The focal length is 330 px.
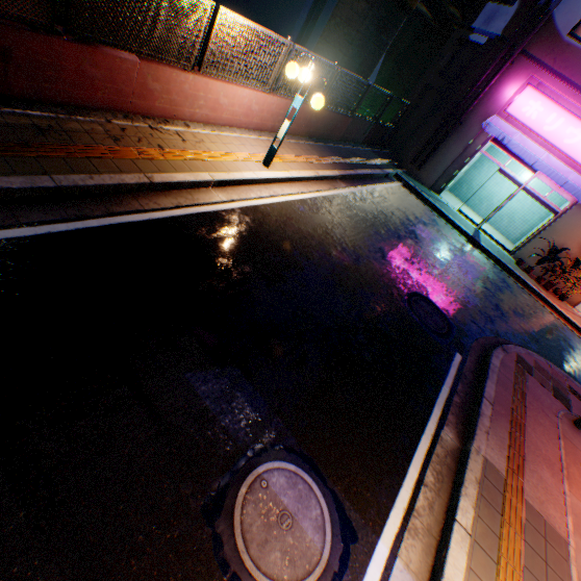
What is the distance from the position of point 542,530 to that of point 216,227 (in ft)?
21.3

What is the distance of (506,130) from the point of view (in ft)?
45.7

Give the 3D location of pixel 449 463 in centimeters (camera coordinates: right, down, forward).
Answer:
(225, 246, 479)

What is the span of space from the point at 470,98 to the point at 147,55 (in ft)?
45.4

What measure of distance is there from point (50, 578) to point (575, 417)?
31.3ft

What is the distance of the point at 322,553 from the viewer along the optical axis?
316 cm

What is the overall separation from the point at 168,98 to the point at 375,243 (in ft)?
19.2

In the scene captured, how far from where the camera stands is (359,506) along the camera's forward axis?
12.1ft

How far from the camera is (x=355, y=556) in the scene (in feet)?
10.8

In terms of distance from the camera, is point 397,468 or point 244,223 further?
point 244,223

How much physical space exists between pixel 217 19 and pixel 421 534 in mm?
8586

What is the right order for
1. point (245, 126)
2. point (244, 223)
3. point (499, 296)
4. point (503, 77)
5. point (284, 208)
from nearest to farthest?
point (244, 223)
point (284, 208)
point (245, 126)
point (499, 296)
point (503, 77)

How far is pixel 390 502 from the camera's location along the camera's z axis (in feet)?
12.8

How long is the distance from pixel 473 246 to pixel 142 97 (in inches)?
517

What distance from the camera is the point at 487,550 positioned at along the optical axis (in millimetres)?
3898

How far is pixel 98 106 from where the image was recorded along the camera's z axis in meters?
5.81

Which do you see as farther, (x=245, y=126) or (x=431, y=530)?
(x=245, y=126)

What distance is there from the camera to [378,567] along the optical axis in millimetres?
3338

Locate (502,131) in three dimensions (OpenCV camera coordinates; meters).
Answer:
(8.70, -6.54, 13.90)

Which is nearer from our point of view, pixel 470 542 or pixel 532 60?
pixel 470 542

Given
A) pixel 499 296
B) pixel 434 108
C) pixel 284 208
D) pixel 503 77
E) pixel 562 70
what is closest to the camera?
pixel 284 208

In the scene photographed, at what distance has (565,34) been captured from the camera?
12275 mm

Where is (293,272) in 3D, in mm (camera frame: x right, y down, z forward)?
(42, -337, 6045)
